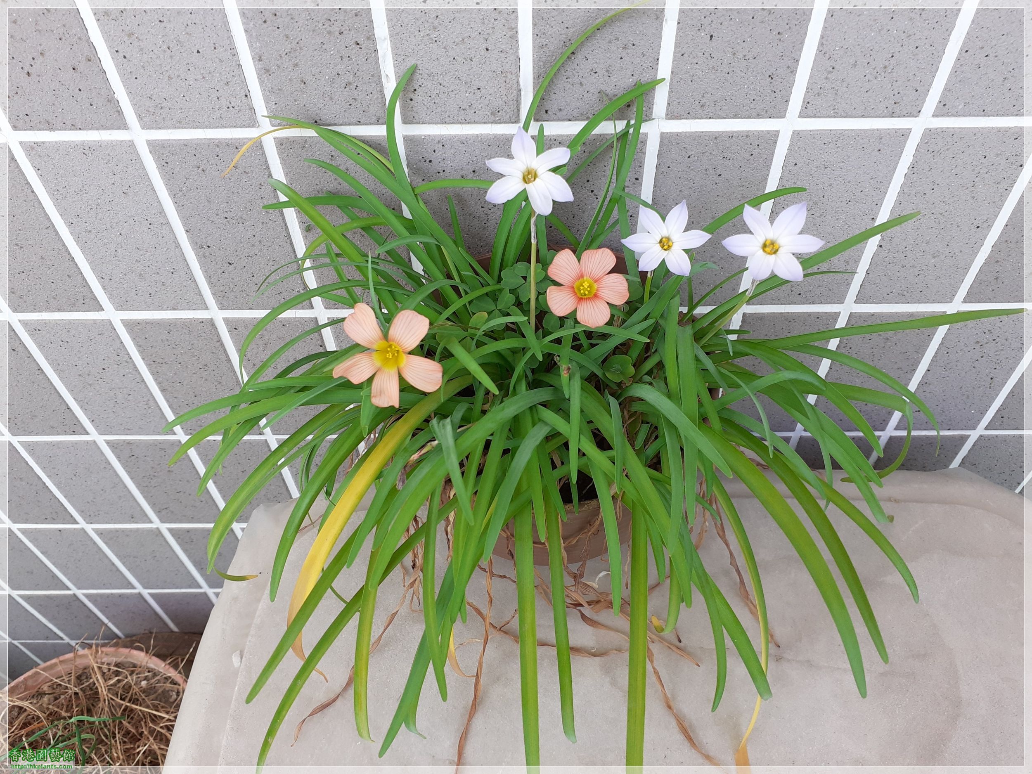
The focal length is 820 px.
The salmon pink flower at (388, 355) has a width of 3.4cm.
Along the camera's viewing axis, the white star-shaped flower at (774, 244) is 25.9cm out.
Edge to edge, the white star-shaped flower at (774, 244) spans 3.0cm.
